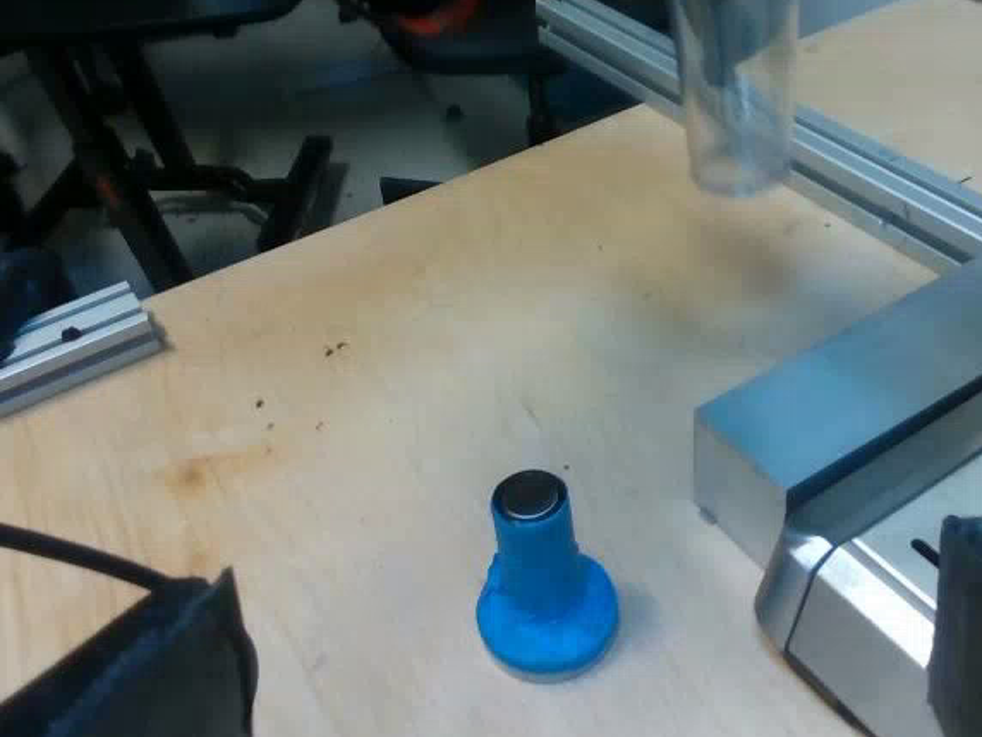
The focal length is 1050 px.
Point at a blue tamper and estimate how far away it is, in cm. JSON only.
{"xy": [543, 576], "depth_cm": 34.6}
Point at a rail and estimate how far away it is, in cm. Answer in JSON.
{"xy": [893, 164], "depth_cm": 53.3}
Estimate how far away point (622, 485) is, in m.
0.430
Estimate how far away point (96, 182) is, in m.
1.272
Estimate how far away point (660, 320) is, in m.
0.506
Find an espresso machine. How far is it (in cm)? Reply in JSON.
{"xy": [893, 426], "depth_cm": 37.1}
